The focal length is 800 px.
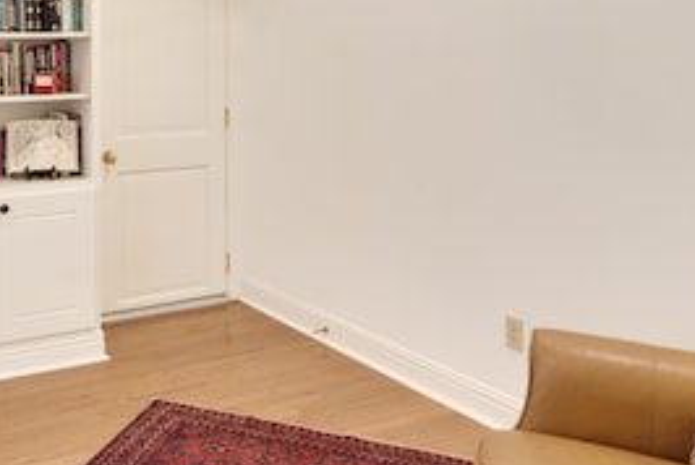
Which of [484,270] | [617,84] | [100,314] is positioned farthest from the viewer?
[100,314]

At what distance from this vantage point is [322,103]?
3703mm

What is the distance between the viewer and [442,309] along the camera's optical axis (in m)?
3.27

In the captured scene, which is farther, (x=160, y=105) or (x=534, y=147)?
(x=160, y=105)

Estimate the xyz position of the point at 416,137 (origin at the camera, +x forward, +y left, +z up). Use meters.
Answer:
(3.26, -0.26, 0.38)

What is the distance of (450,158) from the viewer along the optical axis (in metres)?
3.14

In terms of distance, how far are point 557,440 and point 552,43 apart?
1351 mm

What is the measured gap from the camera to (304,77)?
149 inches

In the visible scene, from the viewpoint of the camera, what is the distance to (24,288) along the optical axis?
3.18m

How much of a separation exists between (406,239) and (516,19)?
986 millimetres

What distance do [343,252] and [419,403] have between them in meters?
0.76

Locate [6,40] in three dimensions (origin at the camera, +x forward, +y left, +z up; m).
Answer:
(3.25, 1.49, 0.83)

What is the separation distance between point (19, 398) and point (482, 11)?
2.25m

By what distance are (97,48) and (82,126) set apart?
38 centimetres

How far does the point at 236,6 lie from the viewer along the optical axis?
4.19 m

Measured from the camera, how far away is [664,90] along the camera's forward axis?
2.51 metres

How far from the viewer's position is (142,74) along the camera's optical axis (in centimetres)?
392

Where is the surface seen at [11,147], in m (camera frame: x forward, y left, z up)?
(3.22, 1.43, 0.35)

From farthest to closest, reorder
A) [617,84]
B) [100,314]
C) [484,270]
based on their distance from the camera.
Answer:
1. [100,314]
2. [484,270]
3. [617,84]

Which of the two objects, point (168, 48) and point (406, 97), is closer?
point (406, 97)

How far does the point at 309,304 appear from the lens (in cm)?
396

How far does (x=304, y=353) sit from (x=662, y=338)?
155cm

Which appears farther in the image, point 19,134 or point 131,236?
point 131,236
